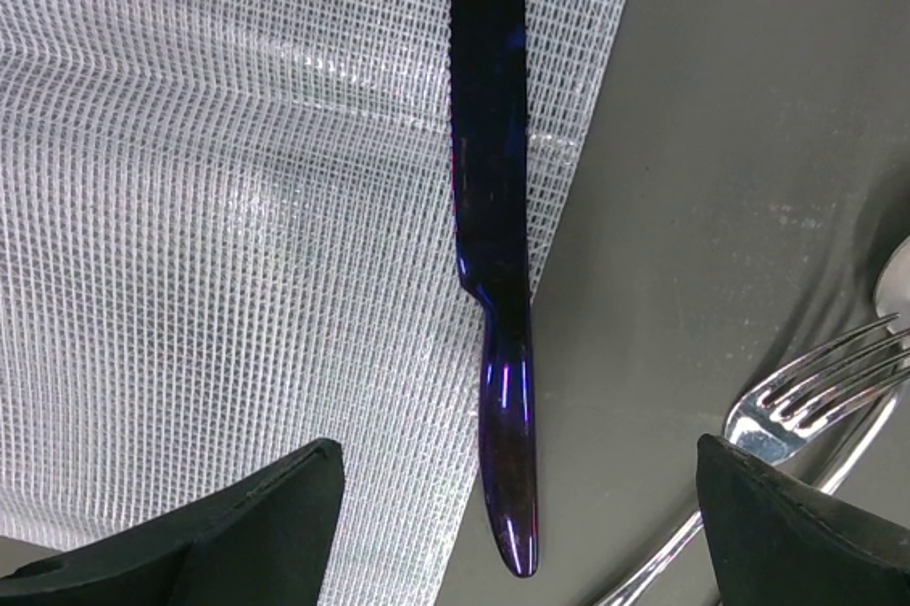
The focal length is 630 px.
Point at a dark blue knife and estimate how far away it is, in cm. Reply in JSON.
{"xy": [488, 12], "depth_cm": 14.5}
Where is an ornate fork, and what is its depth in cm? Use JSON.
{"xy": [799, 402], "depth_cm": 18.3}
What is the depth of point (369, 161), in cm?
16.2
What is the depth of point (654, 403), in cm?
18.8
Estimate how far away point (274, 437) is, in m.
0.20
